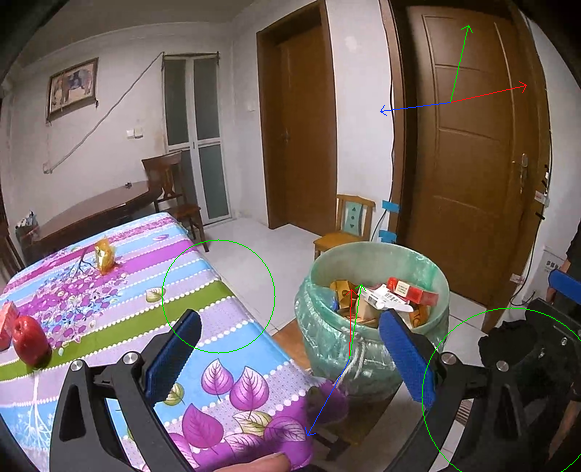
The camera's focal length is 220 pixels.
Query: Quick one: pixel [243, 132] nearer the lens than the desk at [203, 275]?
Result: no
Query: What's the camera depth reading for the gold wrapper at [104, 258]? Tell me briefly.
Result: Looks like 35.3cm.
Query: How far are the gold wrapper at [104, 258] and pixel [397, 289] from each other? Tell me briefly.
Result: 57.9cm
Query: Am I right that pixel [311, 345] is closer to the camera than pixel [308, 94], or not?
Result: yes
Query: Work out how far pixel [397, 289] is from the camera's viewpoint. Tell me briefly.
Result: Maybe 34.2cm.
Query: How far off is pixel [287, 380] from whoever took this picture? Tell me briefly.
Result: The camera is 18.6cm from pixel [287, 380].
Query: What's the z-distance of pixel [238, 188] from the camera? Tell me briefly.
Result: It's about 252.6cm away.
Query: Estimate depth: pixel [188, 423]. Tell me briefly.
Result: It's about 13.6cm away.
